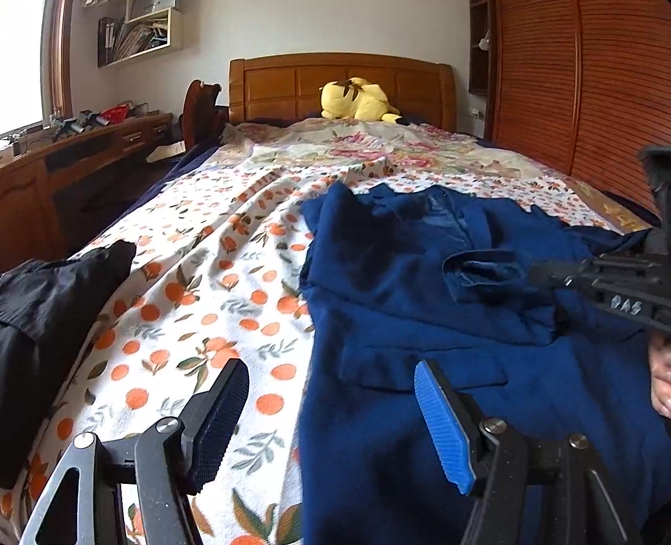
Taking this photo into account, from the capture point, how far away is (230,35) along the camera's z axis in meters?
1.449

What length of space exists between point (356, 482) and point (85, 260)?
0.346 metres

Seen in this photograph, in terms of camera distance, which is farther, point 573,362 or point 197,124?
point 197,124

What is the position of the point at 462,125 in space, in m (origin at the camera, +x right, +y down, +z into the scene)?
(0.892, -1.048, 1.878)

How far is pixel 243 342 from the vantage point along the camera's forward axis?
0.818 ft

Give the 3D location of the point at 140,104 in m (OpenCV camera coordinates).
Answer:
(-1.310, -1.163, 1.567)

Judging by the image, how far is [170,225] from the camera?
49.4 centimetres

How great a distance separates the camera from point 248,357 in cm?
23.2

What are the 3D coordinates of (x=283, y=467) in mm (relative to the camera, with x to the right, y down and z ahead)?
(-28, 105, 141)

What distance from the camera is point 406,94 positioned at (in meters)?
1.679

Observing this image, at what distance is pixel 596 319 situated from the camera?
8.78 inches

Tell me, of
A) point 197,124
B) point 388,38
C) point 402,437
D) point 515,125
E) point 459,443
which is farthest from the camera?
point 388,38

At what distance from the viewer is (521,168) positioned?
87.0 cm

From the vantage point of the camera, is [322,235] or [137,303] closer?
[137,303]

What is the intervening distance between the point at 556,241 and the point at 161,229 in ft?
2.168

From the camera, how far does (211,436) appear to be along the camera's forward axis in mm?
71

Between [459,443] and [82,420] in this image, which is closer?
[459,443]

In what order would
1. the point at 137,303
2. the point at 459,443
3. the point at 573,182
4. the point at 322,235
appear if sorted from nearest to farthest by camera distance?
the point at 459,443 → the point at 137,303 → the point at 322,235 → the point at 573,182

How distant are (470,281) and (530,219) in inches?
11.81

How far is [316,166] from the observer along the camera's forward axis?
2.690 ft

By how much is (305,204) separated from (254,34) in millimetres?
1750

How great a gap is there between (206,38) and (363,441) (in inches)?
87.14

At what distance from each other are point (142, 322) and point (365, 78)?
1882 mm
